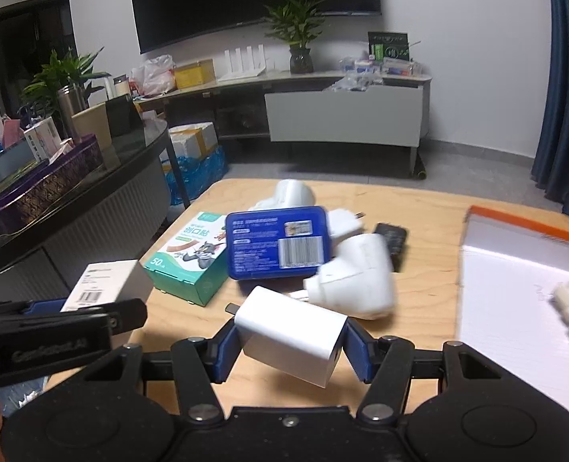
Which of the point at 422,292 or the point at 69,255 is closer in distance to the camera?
the point at 422,292

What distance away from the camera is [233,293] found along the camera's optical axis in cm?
26.0

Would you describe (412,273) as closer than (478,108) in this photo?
Yes

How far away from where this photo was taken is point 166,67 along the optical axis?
134.9cm

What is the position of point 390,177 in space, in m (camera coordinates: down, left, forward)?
(-0.237, -0.456, 1.227)

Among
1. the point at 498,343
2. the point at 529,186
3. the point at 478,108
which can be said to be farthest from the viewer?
the point at 478,108

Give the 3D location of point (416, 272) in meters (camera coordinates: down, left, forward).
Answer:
(0.037, -0.122, 0.255)

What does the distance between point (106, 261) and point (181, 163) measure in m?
0.750

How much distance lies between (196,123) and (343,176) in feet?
2.400

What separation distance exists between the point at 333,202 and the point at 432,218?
0.409ft

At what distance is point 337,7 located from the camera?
1.099 meters

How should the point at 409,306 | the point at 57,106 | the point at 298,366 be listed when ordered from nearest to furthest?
the point at 298,366
the point at 409,306
the point at 57,106

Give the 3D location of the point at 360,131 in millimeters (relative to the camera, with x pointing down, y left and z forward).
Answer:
(-384, -284, 1068)

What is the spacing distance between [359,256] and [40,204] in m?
0.434

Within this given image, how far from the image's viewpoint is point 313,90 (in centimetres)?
112.3

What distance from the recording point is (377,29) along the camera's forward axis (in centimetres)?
117.8

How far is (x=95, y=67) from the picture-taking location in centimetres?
162.8

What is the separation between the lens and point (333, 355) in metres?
0.109

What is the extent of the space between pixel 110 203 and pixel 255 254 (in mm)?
406

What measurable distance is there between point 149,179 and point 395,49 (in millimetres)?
1201

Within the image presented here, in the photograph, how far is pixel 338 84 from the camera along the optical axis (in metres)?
1.040

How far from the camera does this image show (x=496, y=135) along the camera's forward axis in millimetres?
1272

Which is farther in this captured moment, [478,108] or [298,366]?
[478,108]
